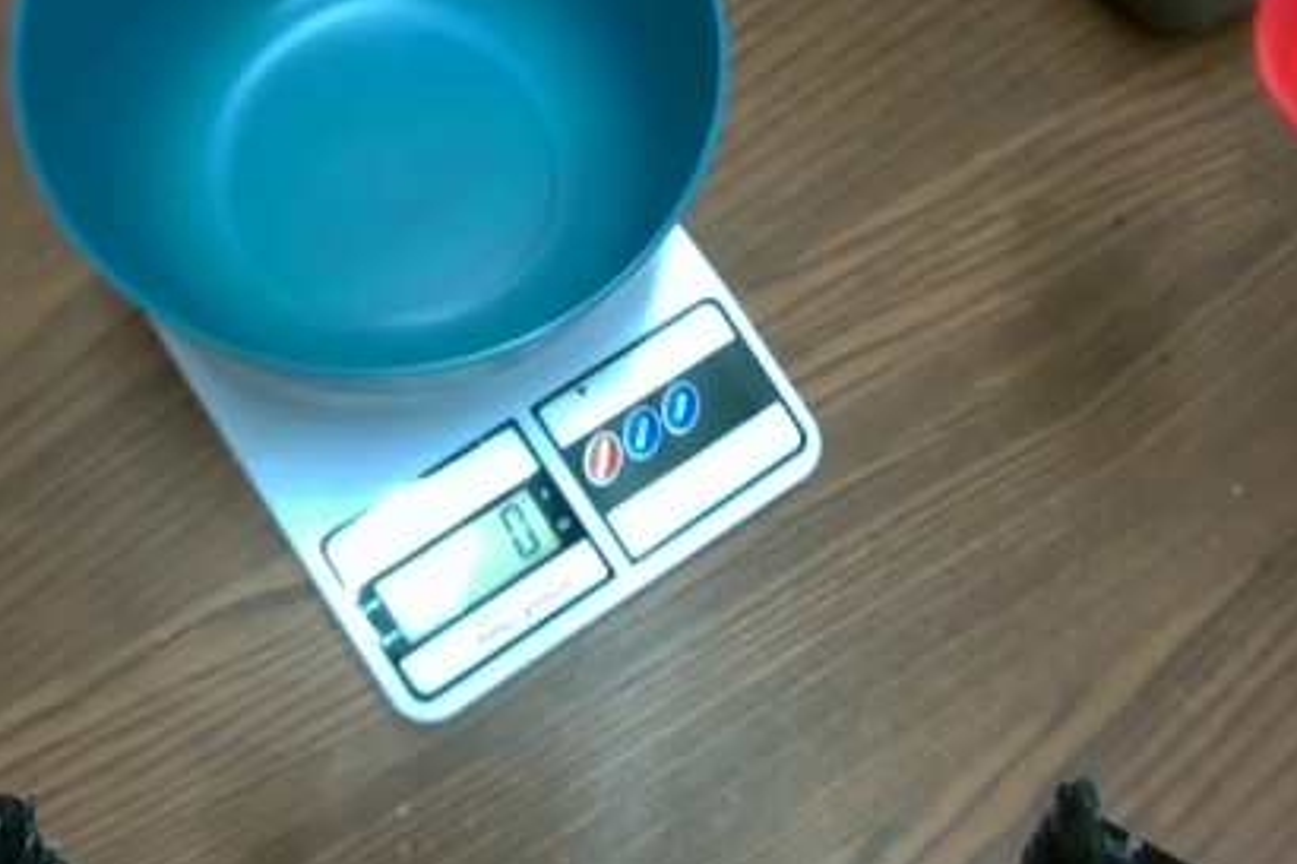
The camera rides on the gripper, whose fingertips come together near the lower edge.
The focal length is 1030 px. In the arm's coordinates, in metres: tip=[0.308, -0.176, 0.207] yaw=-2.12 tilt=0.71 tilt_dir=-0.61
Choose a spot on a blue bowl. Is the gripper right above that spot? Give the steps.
Blue bowl: pixel (371, 115)
Spot straight below the gripper: (500, 790)
Gap right in the image: about -0.043 m
Gap up in the image: about 0.192 m
Image right, in the arm's axes = (cos(yaw), sin(yaw)) = (cos(-2.12), sin(-2.12)) = (-0.522, -0.853)
Image up, in the arm's axes = (-sin(yaw), cos(yaw)) = (0.853, -0.522)
Move = gap right * image right + gap up * image up = -0.043 * (-0.522, -0.853) + 0.192 * (0.853, -0.522) = (0.186, -0.064) m
Target = tip + move = (0.308, -0.176) + (0.186, -0.064) = (0.494, -0.240) m
Length of the move = sqrt(0.186^2 + (-0.064)^2) = 0.197 m
Lined up (within 0.02 m)? 0.197 >= 0.02, so no
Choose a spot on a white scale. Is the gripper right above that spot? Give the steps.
White scale: pixel (485, 504)
Spot straight below the gripper: (500, 790)
Gap right in the image: about -0.007 m
Gap up in the image: about 0.082 m
Image right, in the arm's axes = (cos(yaw), sin(yaw)) = (cos(-2.12), sin(-2.12)) = (-0.522, -0.853)
Image up, in the arm's axes = (-sin(yaw), cos(yaw)) = (0.853, -0.522)
Move = gap right * image right + gap up * image up = -0.007 * (-0.522, -0.853) + 0.082 * (0.853, -0.522) = (0.074, -0.037) m
Target = tip + move = (0.308, -0.176) + (0.074, -0.037) = (0.382, -0.213) m
Length of the move = sqrt(0.074^2 + (-0.037)^2) = 0.083 m
Lined up (within 0.02 m)? 0.083 >= 0.02, so no
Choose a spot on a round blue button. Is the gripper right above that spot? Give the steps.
Round blue button: pixel (681, 400)
Spot straight below the gripper: (500, 790)
Gap right in the image: about 0.052 m
Gap up in the image: about 0.115 m
Image right, in the arm's axes = (cos(yaw), sin(yaw)) = (cos(-2.12), sin(-2.12)) = (-0.522, -0.853)
Image up, in the arm's axes = (-sin(yaw), cos(yaw)) = (0.853, -0.522)
Move = gap right * image right + gap up * image up = 0.052 * (-0.522, -0.853) + 0.115 * (0.853, -0.522) = (0.071, -0.104) m
Target = tip + move = (0.308, -0.176) + (0.071, -0.104) = (0.379, -0.280) m
Length of the move = sqrt(0.071^2 + (-0.104)^2) = 0.126 m
Lined up (within 0.02 m)? 0.126 >= 0.02, so no
